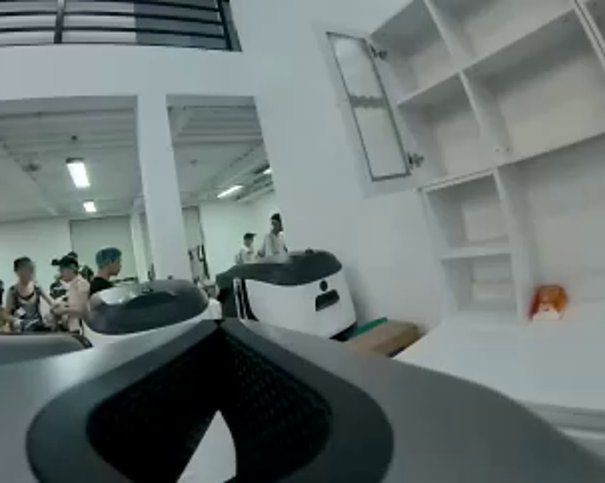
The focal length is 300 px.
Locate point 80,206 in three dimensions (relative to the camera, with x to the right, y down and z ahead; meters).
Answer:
(-3.530, -0.431, 4.007)

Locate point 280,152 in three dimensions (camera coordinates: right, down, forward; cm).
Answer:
(-14.2, -62.1, 206.6)

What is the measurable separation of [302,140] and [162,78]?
3.606 ft

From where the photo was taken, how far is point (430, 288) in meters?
1.386

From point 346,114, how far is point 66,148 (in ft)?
9.901

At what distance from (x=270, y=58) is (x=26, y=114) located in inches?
82.16

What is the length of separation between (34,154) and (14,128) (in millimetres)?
560

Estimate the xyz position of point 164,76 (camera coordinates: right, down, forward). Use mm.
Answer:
(-947, -1152, 1758)

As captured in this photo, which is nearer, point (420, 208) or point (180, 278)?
point (420, 208)

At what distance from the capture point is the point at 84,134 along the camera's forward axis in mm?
2292

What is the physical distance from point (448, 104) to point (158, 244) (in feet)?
5.666

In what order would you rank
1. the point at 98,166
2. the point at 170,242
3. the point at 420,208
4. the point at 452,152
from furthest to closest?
the point at 98,166 → the point at 170,242 → the point at 420,208 → the point at 452,152

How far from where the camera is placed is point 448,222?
1.156 meters

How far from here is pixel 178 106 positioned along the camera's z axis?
2086 mm

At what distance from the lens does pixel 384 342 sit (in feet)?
4.149

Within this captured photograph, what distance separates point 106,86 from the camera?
59.26 inches

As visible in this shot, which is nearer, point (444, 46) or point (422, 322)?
point (444, 46)

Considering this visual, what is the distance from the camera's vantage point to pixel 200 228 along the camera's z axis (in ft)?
14.373

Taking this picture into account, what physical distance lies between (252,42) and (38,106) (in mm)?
1680

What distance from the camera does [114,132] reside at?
7.961ft

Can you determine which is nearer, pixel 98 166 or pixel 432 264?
pixel 432 264

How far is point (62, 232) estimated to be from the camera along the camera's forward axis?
4291mm

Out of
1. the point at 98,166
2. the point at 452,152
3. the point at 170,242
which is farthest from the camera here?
the point at 98,166
